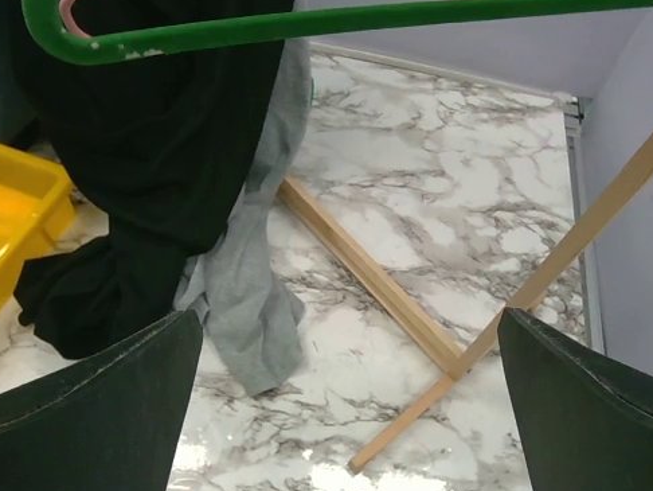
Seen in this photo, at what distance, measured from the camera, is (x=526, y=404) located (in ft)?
0.397

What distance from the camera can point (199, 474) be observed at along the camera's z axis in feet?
1.523

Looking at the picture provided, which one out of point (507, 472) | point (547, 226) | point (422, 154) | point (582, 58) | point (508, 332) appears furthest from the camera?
point (582, 58)

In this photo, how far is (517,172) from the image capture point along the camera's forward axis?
68.0 centimetres

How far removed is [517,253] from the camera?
2.002ft

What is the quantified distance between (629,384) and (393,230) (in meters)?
0.533

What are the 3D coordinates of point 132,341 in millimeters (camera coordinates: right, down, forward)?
(-43, 21, 120)

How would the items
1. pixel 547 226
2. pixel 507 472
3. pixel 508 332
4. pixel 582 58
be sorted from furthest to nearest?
pixel 582 58
pixel 547 226
pixel 507 472
pixel 508 332

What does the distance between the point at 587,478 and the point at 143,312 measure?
17.30 inches

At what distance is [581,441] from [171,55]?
45.2cm

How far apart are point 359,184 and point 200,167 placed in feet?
0.734

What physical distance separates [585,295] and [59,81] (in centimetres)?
56.6

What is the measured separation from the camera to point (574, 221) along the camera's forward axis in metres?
0.643

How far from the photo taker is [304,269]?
0.580 metres

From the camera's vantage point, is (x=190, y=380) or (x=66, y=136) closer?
(x=190, y=380)

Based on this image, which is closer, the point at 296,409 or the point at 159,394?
the point at 159,394

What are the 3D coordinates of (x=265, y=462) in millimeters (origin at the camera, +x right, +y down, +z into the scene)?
(-54, 193, 472)

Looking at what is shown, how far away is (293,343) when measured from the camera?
20.26 inches

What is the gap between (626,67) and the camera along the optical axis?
0.690 m

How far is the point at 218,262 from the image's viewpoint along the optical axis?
51.9 cm

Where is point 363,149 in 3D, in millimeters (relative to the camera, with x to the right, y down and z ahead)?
(48, -123, 681)

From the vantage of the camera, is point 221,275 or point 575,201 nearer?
point 221,275

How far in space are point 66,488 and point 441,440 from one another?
0.454 meters
